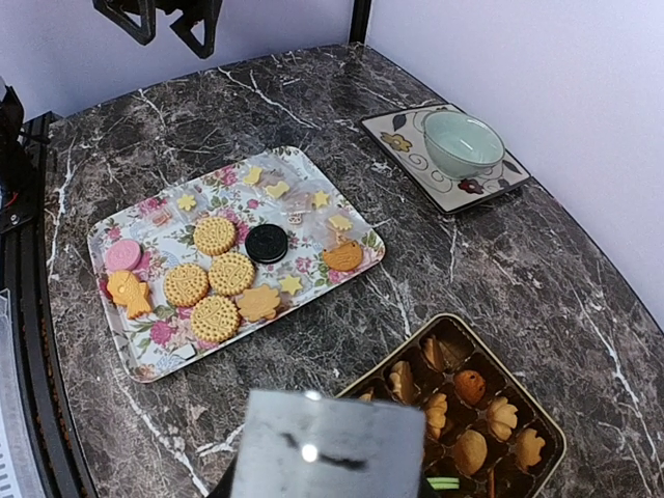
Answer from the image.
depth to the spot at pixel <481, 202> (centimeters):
46.4
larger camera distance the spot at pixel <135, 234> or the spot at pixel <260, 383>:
spot at pixel <135, 234>
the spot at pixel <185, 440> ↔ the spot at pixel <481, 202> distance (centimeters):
46.2
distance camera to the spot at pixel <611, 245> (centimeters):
44.4
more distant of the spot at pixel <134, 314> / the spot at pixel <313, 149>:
spot at pixel <313, 149>
